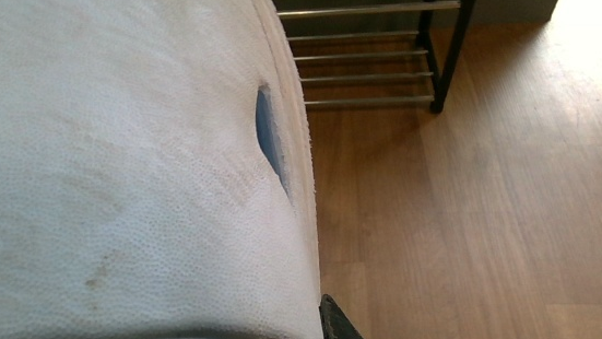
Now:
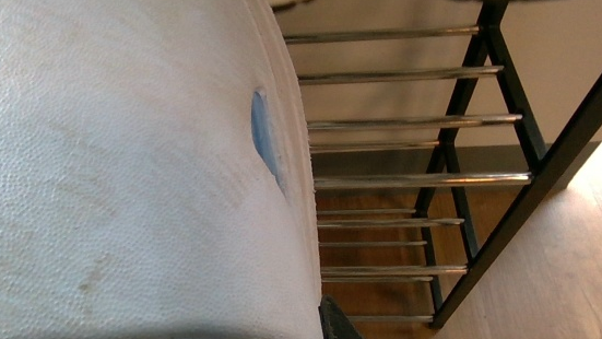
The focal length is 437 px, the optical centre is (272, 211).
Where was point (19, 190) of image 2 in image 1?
moved
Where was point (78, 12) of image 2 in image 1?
moved
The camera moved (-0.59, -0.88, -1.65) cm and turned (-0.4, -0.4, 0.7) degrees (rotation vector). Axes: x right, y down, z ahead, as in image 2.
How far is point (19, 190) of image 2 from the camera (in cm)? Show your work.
Same point in image 1: it moved, so can't triangulate
Depth ≈ 5.8 cm
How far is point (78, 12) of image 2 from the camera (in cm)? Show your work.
Same point in image 1: it moved, so can't triangulate
Depth ≈ 7.0 cm
